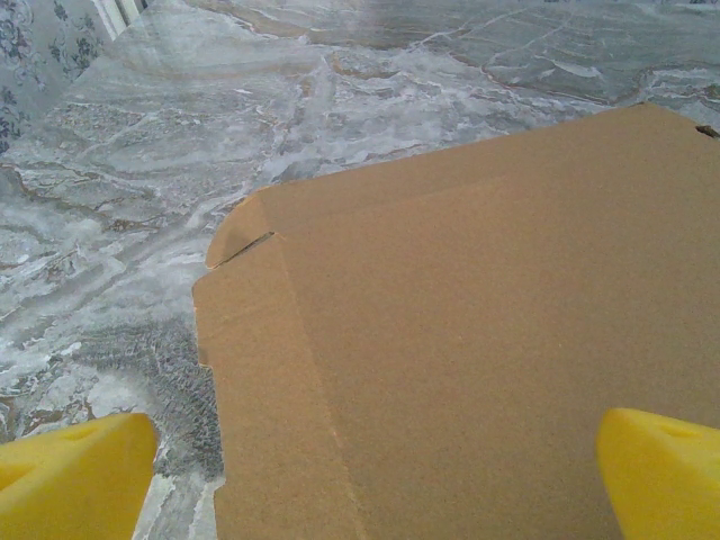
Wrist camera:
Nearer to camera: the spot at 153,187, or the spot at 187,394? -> The spot at 187,394.
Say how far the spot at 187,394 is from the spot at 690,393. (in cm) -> 16.6 cm.
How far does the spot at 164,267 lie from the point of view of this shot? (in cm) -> 19.7 cm.
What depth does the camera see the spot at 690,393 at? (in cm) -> 13.2 cm.
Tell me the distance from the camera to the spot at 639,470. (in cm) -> 7.9 cm.
